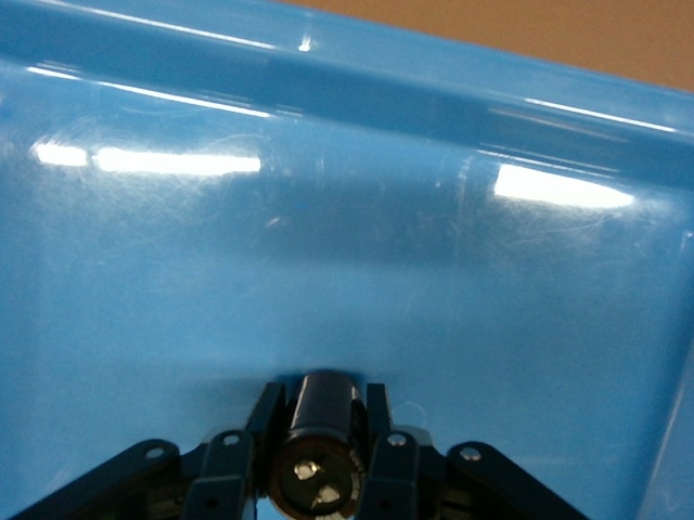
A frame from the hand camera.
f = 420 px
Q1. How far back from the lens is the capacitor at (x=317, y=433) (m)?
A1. 0.118

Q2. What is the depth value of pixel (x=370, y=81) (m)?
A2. 0.126

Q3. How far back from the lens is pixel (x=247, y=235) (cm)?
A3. 15.1

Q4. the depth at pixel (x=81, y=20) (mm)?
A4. 116

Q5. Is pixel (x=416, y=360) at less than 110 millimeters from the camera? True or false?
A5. false

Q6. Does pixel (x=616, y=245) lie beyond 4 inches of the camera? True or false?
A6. true

